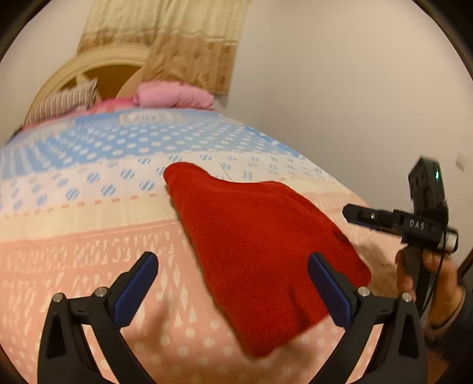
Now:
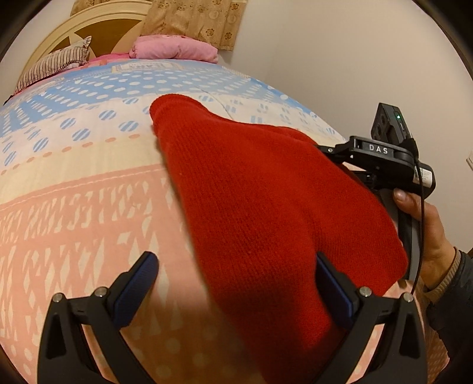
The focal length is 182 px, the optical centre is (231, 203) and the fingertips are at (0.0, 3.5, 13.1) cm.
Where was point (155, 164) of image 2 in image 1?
[172, 219]
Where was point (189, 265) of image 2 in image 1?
[200, 283]
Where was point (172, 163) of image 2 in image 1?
[186, 220]
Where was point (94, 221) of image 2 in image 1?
[133, 257]
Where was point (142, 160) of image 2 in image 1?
[161, 216]
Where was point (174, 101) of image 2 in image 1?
[184, 170]
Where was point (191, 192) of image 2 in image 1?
[201, 240]
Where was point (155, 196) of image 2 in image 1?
[175, 241]
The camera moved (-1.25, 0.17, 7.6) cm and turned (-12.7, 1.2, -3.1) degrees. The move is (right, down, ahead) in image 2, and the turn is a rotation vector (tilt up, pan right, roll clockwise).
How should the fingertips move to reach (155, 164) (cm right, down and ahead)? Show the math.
Match in image 1: (172, 219)
Lens distortion: too large to triangulate
Depth by eye: about 16.7 cm
Right of the camera: about -7.5 cm
Down from the camera: about -3.8 cm
Offset = (right, down, depth) - fingertips = (-7.5, -3.8, 16.7) - (0.0, 3.5, 13.1) = (-7.5, -7.3, 3.6) cm
Would closing now pinch that exact spot? no
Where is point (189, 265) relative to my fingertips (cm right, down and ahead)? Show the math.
Match in image 1: (200, 283)
Lens distortion: too large to triangulate
Depth by eye: about 11.2 cm
Right of the camera: about -2.8 cm
Down from the camera: about 4.1 cm
Offset = (right, down, depth) - fingertips = (-2.8, 4.1, 11.2) - (0.0, 3.5, 13.1) = (-2.8, 0.6, -1.9) cm
Would closing now pinch that exact spot? maybe
